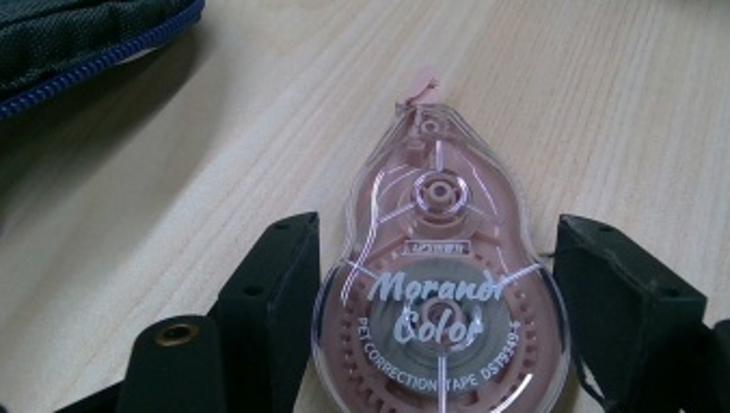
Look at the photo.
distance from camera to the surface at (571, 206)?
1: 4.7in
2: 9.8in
1: 4.7in

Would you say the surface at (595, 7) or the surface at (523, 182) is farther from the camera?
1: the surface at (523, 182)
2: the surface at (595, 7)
2: the surface at (595, 7)

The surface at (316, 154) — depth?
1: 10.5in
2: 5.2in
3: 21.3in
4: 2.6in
2: 5.2in

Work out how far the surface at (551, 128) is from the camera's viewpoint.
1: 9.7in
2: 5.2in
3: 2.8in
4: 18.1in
2: 5.2in

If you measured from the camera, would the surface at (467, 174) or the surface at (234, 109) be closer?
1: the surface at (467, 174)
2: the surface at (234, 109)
1: the surface at (467, 174)

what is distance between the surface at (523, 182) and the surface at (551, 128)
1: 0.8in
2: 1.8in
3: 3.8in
1: 0.8in

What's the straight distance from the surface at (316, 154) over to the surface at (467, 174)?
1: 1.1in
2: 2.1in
2: 2.1in

